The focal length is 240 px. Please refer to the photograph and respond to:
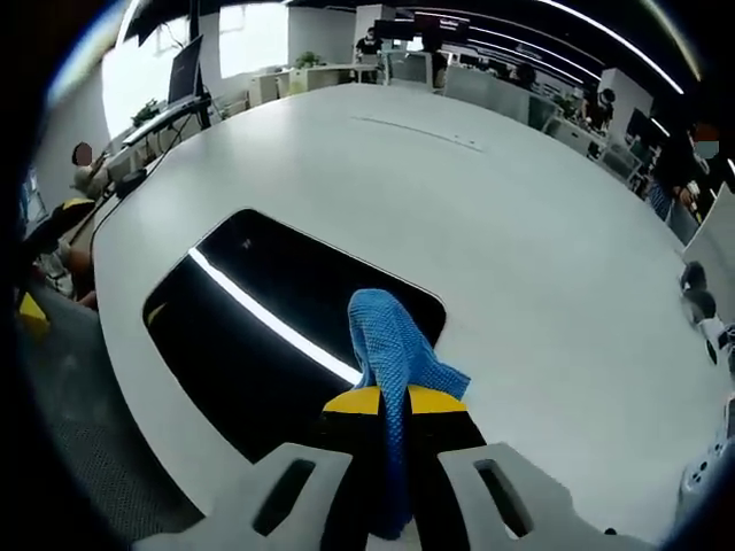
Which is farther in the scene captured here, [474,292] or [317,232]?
[317,232]

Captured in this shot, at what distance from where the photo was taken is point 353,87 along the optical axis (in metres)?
0.788

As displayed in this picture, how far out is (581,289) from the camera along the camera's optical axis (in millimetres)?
191

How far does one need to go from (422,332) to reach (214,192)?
0.308m

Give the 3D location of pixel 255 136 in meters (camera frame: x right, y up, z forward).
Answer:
(-0.262, 0.299, 0.387)

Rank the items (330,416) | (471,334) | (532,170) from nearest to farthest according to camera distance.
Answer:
(330,416)
(471,334)
(532,170)

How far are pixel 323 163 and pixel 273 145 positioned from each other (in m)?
0.143

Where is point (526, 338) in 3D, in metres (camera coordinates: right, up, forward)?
(0.109, -0.044, 0.156)

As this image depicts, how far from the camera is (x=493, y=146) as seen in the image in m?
0.411

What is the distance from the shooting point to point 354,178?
0.270 metres

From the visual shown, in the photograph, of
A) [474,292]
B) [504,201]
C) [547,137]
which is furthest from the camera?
[547,137]

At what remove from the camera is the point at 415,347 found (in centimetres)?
12.2

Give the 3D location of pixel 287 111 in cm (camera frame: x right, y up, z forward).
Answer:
(-25.9, 46.4, 51.2)

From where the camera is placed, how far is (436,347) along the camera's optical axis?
149 mm

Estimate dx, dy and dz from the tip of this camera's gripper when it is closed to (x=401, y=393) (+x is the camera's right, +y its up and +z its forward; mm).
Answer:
(-3, 6, -31)

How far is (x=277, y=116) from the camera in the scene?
19.05 inches

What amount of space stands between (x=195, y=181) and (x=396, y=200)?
318 mm

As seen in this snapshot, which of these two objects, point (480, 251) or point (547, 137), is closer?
point (480, 251)

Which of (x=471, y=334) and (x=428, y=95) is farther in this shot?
(x=428, y=95)

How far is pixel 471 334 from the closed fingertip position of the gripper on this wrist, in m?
0.061

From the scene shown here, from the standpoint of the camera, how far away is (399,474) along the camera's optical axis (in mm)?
70

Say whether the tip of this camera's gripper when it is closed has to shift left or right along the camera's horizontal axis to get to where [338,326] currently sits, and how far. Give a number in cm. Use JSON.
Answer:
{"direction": "left", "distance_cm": 3.9}

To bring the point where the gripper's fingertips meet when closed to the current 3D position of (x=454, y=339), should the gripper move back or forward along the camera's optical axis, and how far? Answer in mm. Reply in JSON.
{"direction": "forward", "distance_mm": 26}

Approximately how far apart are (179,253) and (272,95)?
4820mm

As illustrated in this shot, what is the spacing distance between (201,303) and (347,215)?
154 mm

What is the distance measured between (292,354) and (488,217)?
0.233 m

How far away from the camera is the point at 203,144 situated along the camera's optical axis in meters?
0.395
